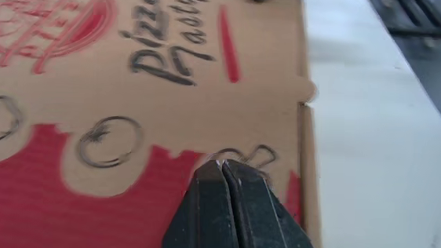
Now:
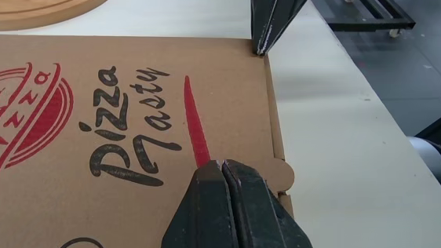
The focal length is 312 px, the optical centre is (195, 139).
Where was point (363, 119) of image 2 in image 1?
[392, 85]
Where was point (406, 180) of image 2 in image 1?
[428, 142]
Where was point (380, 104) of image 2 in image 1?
[411, 75]
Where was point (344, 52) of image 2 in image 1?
[381, 26]
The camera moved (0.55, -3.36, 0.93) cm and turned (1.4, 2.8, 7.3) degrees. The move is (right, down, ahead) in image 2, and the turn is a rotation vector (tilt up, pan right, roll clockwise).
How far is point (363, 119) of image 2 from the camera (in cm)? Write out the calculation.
Same point in image 1: (392, 85)
Lens distortion: small
Corrected for the turn = (392, 85) rotated by (-1.4, -2.8, -7.3) degrees = (363, 71)
Disparity in y = 71 - 119 = -48 px
Pixels from centre = 71 - 139 = -68 px
Depth = (focal length * move down - pixels from centre * move ahead) / disparity = (312 * (-3.36) - (-68) * 0.93) / (-48) = (-1048.32 - (-63.24)) / (-48) = -985.08 / (-48) = 20.5 cm
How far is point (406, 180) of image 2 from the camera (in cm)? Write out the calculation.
Same point in image 1: (428, 142)
Lens distortion: small
Corrected for the turn = (428, 142) rotated by (-1.4, -2.8, -7.3) degrees = (404, 122)
Disparity in y = 122 - 180 = -58 px
Pixels from centre = 122 - 139 = -17 px
Depth = (focal length * move down - pixels from centre * move ahead) / disparity = (312 * (-3.36) - (-17) * 0.93) / (-58) = (-1048.32 - (-15.81)) / (-58) = -1032.51 / (-58) = 17.8 cm
